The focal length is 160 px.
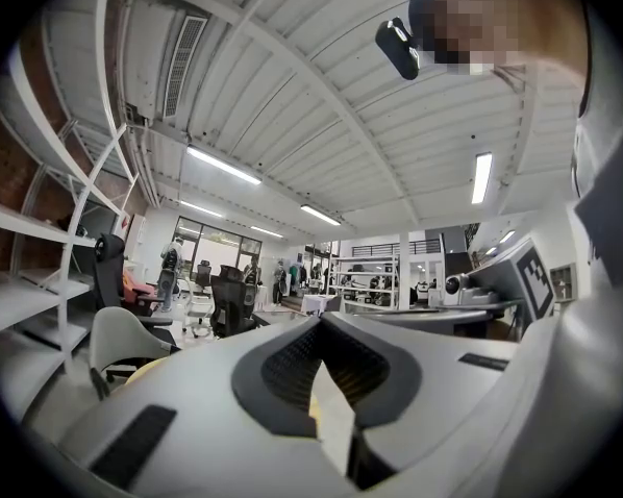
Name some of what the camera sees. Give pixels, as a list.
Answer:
- table (148, 367)

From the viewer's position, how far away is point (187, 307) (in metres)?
1.77

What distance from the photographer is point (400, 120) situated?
4.019 feet

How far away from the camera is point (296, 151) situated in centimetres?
195.6

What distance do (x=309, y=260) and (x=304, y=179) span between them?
2.91 meters

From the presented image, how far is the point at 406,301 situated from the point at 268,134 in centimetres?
425.8

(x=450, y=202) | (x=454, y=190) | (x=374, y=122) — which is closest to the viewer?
(x=374, y=122)

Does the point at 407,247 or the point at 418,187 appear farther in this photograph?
the point at 407,247

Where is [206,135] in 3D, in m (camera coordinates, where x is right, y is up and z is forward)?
(-1.503, 1.578, 1.661)

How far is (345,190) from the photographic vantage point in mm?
2777

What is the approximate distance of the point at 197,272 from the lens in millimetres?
4075

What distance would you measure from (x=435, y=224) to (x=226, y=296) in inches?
170.78

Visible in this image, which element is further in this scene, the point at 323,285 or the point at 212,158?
the point at 323,285

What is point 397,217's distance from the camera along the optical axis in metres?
3.52

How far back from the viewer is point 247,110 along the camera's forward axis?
1333mm

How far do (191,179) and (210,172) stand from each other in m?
0.74

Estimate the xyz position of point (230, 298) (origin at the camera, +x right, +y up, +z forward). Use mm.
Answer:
(-874, -546, 1571)

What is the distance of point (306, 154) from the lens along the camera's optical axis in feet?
6.56
